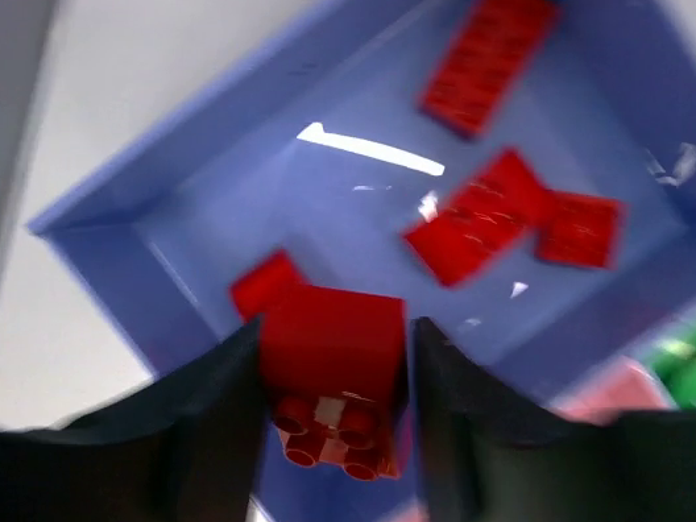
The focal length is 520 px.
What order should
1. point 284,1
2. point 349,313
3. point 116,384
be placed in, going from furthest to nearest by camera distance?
1. point 116,384
2. point 284,1
3. point 349,313

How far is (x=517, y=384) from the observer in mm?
217

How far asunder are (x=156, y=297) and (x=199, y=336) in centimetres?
2.8

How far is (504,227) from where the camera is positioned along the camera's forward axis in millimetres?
210

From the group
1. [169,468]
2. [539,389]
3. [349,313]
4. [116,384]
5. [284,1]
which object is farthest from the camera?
[116,384]

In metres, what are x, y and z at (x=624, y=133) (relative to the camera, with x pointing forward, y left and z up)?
(0.239, -0.130, 0.060)

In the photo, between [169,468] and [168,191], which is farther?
[168,191]

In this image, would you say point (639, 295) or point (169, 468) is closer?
point (169, 468)

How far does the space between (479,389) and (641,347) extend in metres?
0.12

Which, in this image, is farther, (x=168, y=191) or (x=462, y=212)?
(x=168, y=191)

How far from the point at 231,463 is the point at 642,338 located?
0.16 m

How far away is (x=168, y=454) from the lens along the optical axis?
0.07 meters

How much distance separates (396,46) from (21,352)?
0.24 m

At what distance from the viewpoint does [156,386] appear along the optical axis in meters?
0.09

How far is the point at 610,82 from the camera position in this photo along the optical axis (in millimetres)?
224

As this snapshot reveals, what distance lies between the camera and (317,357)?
0.386 ft

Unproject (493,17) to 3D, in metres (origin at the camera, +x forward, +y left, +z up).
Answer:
(0.219, -0.062, 0.104)

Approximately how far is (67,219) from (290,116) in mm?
107

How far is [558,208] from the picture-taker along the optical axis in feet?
0.74

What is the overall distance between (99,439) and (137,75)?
0.753 ft

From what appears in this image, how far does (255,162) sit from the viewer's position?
0.811ft

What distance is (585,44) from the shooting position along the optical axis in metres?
0.22

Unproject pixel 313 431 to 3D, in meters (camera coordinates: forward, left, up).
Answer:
(0.127, 0.009, -0.042)
